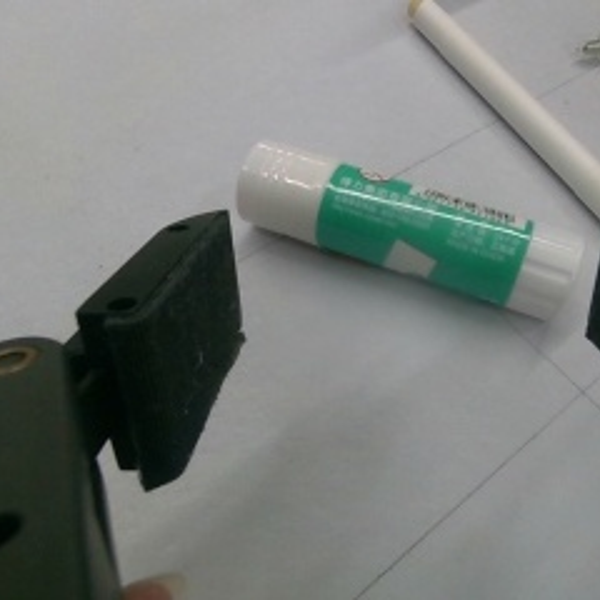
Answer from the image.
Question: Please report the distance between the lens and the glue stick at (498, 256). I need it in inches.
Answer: 5.6

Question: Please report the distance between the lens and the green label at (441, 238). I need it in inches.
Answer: 5.7

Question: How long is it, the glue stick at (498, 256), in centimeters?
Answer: 9.5

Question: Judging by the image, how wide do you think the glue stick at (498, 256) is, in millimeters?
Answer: 23

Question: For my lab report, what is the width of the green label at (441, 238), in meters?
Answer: 0.023

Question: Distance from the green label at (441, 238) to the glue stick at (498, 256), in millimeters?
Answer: 16

